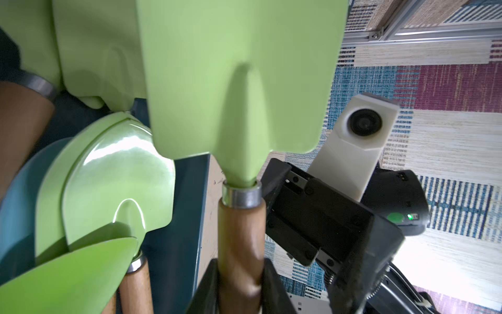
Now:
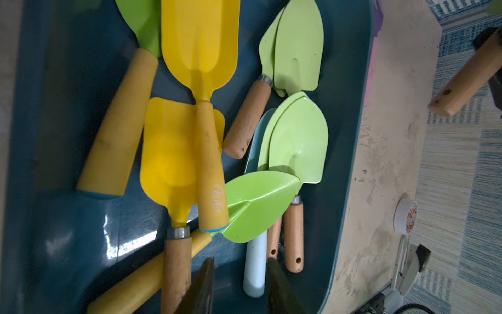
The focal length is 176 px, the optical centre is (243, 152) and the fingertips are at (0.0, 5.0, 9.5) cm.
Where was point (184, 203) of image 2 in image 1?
out of view
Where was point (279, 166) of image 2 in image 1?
[94, 232]
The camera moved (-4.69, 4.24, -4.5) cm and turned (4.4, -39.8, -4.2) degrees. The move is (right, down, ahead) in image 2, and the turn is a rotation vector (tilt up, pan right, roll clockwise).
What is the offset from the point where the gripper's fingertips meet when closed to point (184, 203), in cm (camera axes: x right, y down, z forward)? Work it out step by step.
Match in image 1: out of view, so can't triangulate
Estimated depth ≈ 15.1 cm
Right of the camera ≈ -5.1 cm
Down from the camera ≈ 4.2 cm
Offset = (right, down, depth) - fingertips = (-5.1, 4.2, 15.1) - (0.0, 5.0, 9.5) = (-5.1, -0.8, 5.6) cm
Would closing now pinch that exact spot? no
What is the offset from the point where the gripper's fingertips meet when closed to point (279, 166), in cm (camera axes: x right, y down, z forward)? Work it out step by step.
Match in image 1: (94, 232)
Lens distortion: small
With the camera's turn undone = (94, 232) rotated by (-4.4, 39.8, 4.2) degrees = (236, 222)
Parallax in y = 222 - 166 = 56 px
Pixels from centre = 222 - 152 = 70 px
Depth = (focal length × move down - pixels from centre × move ahead) / parallax = (176 × 4.24 - 70 × (-4.5)) / 56 = (746.24 - (-315)) / 56 = 1061.24 / 56 = 19.0 cm
Right of the camera = (x - centre x) × depth / focal length = (279 - 243) × 19.0 / 176 = 3.9 cm
Down from the camera = (y - centre y) × depth / focal length = (166 - 152) × 19.0 / 176 = 1.5 cm
Offset = (right, down, depth) - fingertips = (3.9, 1.5, 19.0) - (0.0, 5.0, 9.5) = (3.9, -3.5, 9.5) cm
Would closing now pinch that exact spot? no
